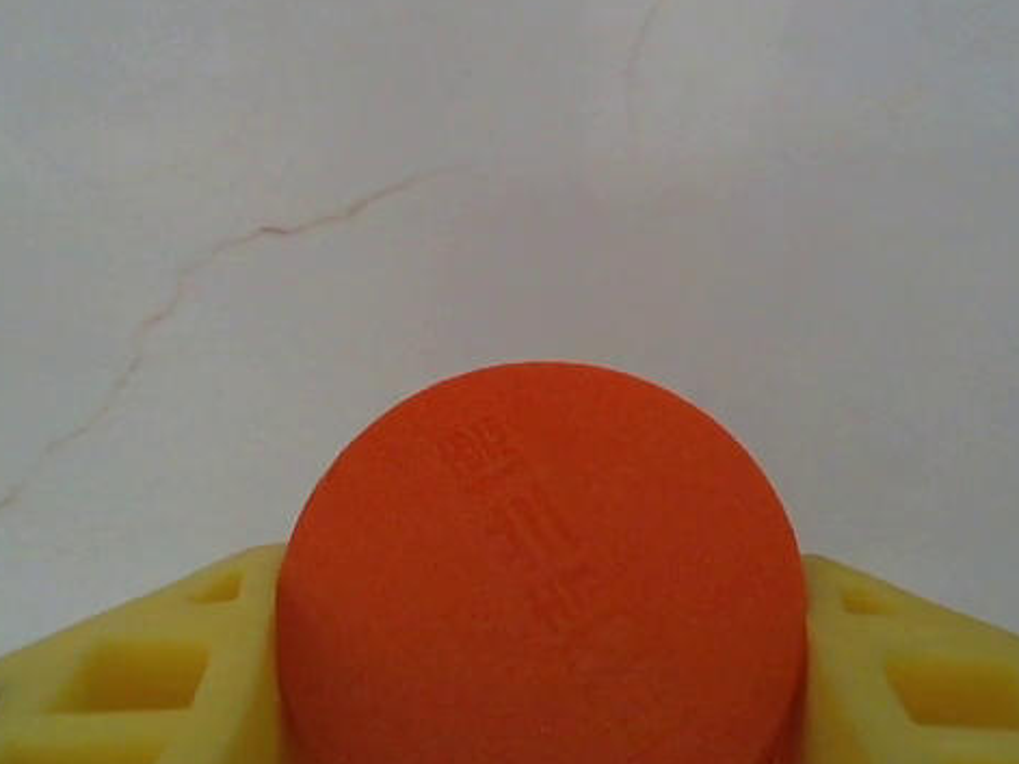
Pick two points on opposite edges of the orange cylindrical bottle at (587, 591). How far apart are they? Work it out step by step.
Actual span ≈ 4.8 cm
Edges: (280, 591), (803, 591)
Apparent span = 803 - 280 = 523 px
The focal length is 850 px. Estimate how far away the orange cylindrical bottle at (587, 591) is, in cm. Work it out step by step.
Distance from the camera = focal length * actual span / apparent span = 850 * 4.8 / 523 = 7.8 cm
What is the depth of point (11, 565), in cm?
20.7
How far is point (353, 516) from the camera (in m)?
0.083
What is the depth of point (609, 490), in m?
0.083
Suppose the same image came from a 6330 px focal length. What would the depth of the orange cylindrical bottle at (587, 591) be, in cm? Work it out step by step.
Distance from the camera = focal length * actual span / apparent span = 6330 * 4.8 / 523 = 58.1 cm
